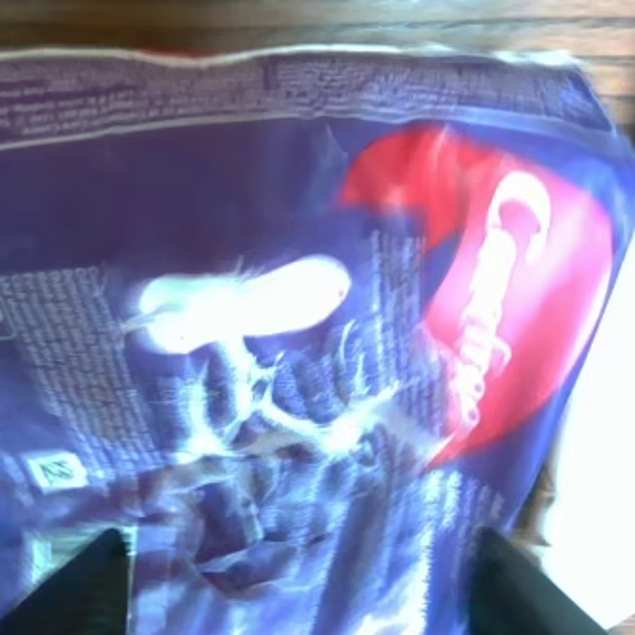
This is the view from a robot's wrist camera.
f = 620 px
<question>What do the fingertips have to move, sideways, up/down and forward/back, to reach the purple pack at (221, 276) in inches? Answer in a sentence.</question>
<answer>The purple pack at (221, 276) is 0.3in left, 1.7in up and 0.3in forward.</answer>
